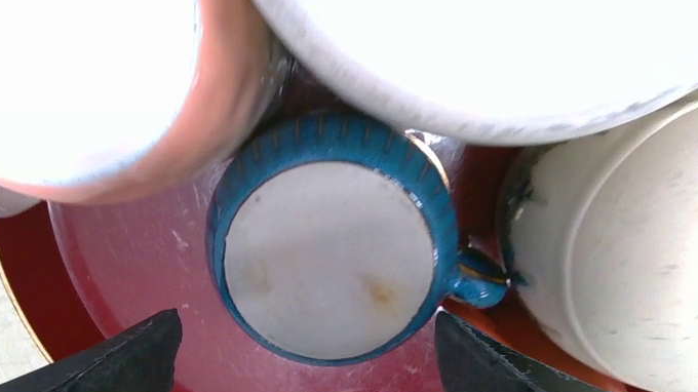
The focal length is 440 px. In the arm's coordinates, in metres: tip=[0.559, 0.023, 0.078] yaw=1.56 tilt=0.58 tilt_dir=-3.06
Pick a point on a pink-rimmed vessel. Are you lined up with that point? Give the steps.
Pink-rimmed vessel: at (43, 89)
Going straight down, the gripper lands at: (307, 319)
Error right in the image ≈ -0.048 m
Error up in the image ≈ 0.069 m
Image right, in the arm's axes = (cos(yaw), sin(yaw)) = (cos(1.56), sin(1.56)) = (0.011, 1.000)
Image up, in the arm's axes = (-sin(yaw), cos(yaw)) = (-1.000, 0.011)
Move = error right · image right + error up · image up = -0.048 · (0.011, 1.000) + 0.069 · (-1.000, 0.011) = (-0.070, -0.047) m
Target = tip + move = (0.559, 0.023) + (-0.070, -0.047) = (0.489, -0.024) m
Length of the move = √((-0.070)² + (-0.047)²) = 0.084 m
Lined up (within 0.02 m)? 0.084 ≥ 0.02, so no
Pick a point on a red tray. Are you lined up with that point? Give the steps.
Red tray: at (147, 264)
Going straight down, the gripper lands at: (307, 319)
Error right in the image ≈ -0.079 m
Error up in the image ≈ 0.001 m
Image right, in the arm's axes = (cos(yaw), sin(yaw)) = (cos(1.56), sin(1.56)) = (0.011, 1.000)
Image up, in the arm's axes = (-sin(yaw), cos(yaw)) = (-1.000, 0.011)
Move = error right · image right + error up · image up = -0.079 · (0.011, 1.000) + 0.001 · (-1.000, 0.011) = (-0.002, -0.079) m
Target = tip + move = (0.559, 0.023) + (-0.002, -0.079) = (0.557, -0.056) m
Length of the move = √((-0.002)² + (-0.079)²) = 0.079 m
Lined up (within 0.02 m)? 0.079 ≥ 0.02, so no
